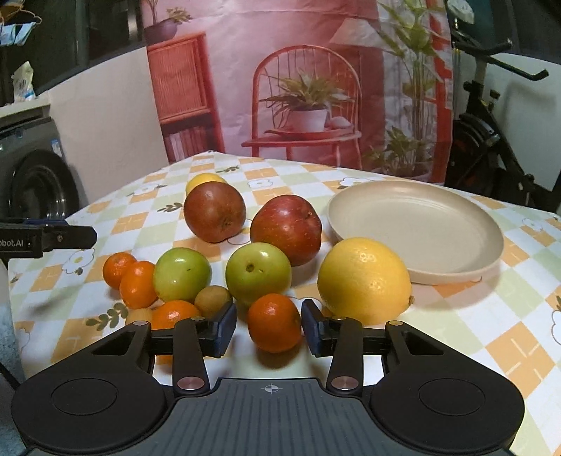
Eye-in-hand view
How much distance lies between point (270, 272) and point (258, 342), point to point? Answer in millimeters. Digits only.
47
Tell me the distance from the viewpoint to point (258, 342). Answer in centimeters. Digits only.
14.7
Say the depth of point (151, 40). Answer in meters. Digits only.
0.621
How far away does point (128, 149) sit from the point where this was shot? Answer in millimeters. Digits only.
1092
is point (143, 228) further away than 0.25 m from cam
yes
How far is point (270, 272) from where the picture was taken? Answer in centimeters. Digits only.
17.1
